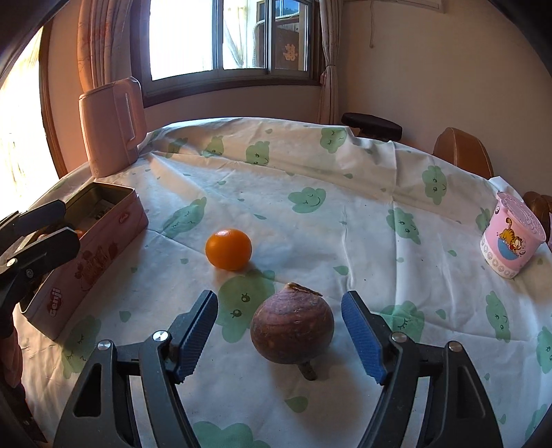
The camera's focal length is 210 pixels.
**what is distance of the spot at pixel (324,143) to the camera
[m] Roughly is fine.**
0.30 m

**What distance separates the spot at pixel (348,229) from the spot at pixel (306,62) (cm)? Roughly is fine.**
226 cm

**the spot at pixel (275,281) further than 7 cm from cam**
yes

